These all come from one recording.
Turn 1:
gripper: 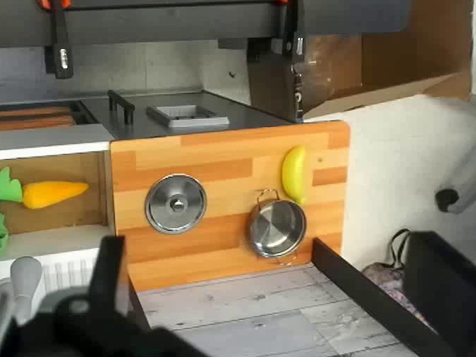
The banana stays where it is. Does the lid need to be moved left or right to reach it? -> Right.
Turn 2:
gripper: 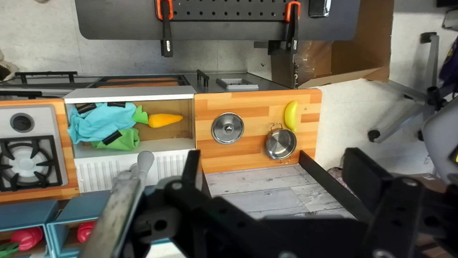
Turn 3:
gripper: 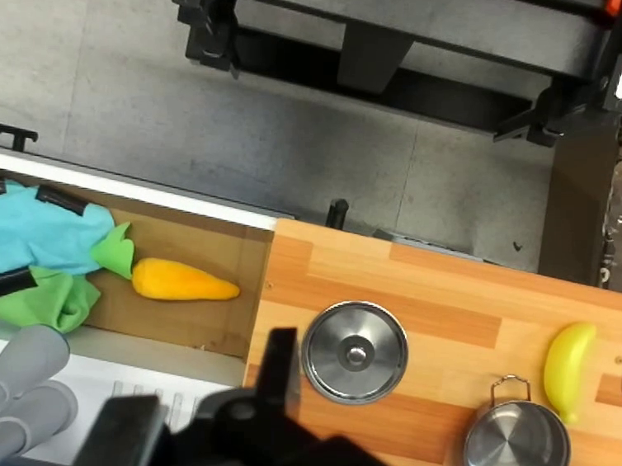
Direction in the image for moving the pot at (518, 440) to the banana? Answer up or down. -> Up.
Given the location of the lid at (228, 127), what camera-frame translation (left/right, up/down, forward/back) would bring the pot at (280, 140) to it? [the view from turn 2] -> Left 169 millimeters / up 40 millimeters / back 62 millimeters.
